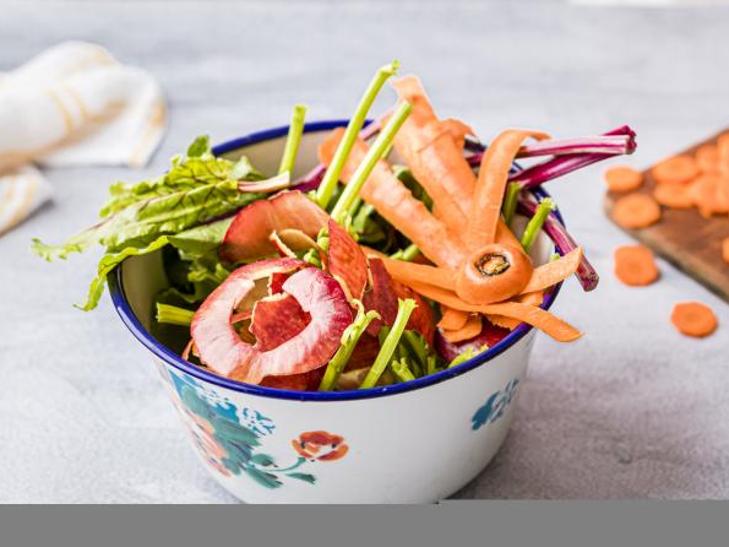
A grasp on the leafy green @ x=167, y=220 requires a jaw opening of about 5.3 centimeters.
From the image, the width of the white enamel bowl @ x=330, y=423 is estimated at 16.1 centimeters.
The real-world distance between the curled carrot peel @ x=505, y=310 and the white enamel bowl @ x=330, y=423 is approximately 8.2 centimeters.
